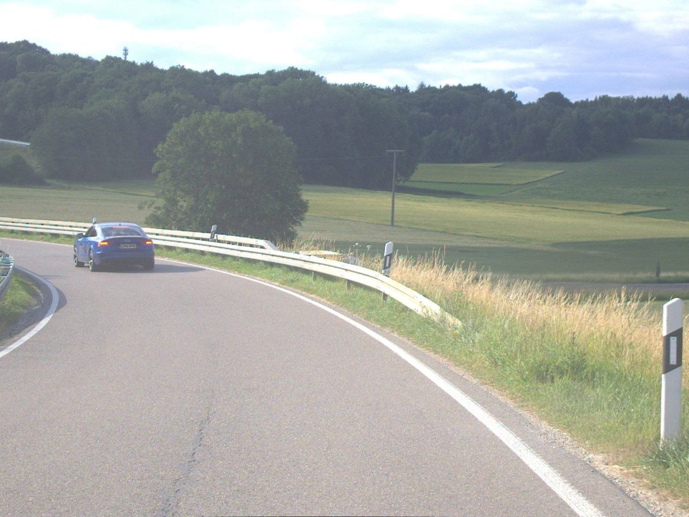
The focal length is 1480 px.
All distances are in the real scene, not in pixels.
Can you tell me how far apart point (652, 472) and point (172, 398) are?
552 cm

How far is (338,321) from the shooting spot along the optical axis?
23.0 metres

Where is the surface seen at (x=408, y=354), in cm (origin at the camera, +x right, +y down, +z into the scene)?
(75, 114, 1762)

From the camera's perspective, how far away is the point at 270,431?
36.4 ft

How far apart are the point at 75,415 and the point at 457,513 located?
5.23 meters

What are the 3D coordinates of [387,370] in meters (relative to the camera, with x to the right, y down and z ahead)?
(0.46, 1.18, 15.60)

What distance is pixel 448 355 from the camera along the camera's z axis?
57.0 ft

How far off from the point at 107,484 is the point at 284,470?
1157mm

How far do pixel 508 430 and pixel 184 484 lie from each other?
3.06 m

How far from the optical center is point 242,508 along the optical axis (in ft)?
26.4

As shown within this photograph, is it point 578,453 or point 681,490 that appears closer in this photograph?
point 681,490

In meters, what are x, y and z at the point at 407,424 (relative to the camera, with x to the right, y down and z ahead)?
(0.49, 1.27, 11.46)

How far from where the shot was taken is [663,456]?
9157 millimetres

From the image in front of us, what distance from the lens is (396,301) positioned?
80.6ft

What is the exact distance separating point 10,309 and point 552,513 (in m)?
18.2

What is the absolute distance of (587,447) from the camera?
10.2 metres

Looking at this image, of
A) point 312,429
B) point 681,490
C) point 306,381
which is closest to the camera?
point 681,490

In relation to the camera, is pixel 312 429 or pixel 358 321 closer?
pixel 312 429

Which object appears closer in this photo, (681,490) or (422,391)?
(681,490)

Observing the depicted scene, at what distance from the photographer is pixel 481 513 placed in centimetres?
794

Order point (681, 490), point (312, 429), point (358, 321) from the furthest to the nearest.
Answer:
1. point (358, 321)
2. point (312, 429)
3. point (681, 490)

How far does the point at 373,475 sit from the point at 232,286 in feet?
79.5

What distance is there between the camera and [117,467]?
31.2 ft
